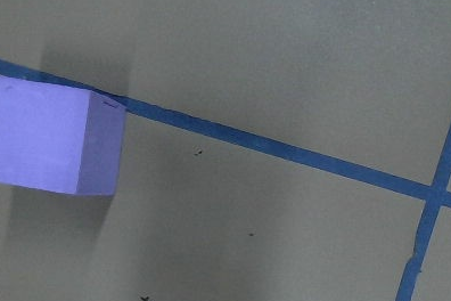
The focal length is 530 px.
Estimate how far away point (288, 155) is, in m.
0.349
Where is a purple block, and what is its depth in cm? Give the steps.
Pixel: (51, 137)
Opposite edges: (43, 189), (59, 86)
Apparent span = √((59 - 43)² + (189 - 86)²) = 104 px
Physical span ≈ 5.8 cm
Distance from the camera = focal length · physical span / apparent span = 530 · 5.8 / 104 = 29.6 cm
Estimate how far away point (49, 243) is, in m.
0.357
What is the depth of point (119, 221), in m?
0.355
